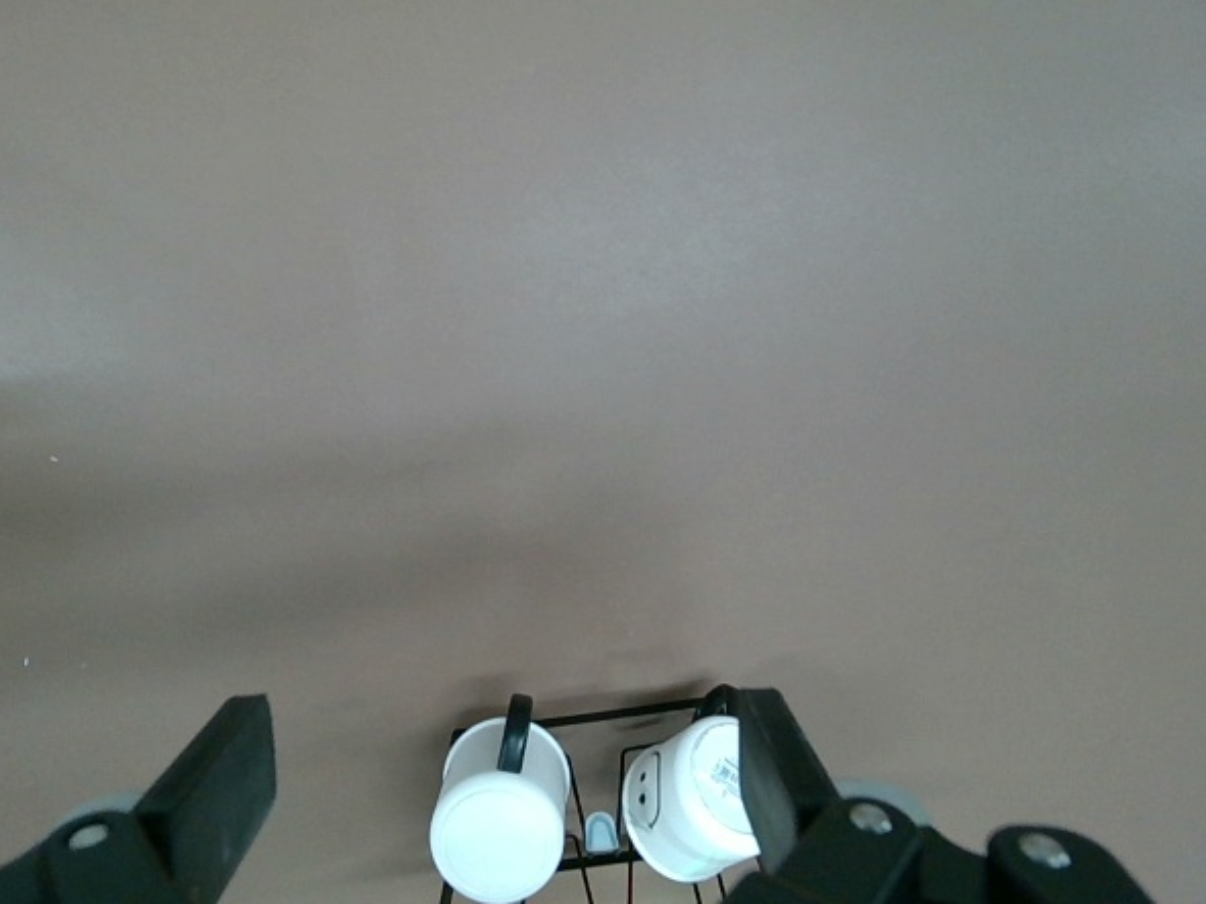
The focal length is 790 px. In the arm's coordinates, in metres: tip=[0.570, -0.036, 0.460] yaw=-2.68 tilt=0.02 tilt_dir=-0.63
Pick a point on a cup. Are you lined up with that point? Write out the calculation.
Cup: pixel (498, 817)
Spot straight below the gripper: (547, 436)
Gap right in the picture ≈ -0.032 m
Gap up in the picture ≈ -0.223 m
Picture right, in the arm's axes = (cos(yaw), sin(yaw)) = (cos(-2.68), sin(-2.68)) = (-0.895, -0.445)
Picture up, in the arm's axes = (-sin(yaw), cos(yaw)) = (0.445, -0.895)
Move = gap right · picture right + gap up · picture up = -0.032 · (-0.895, -0.445) + (-0.223) · (0.445, -0.895) = (-0.071, 0.214) m
Target = tip + move = (0.570, -0.036) + (-0.071, 0.214) = (0.499, 0.178) m
Length of the move = √((-0.071)² + 0.214²) = 0.225 m
Lined up (within 0.02 m)? 0.225 ≥ 0.02, so no
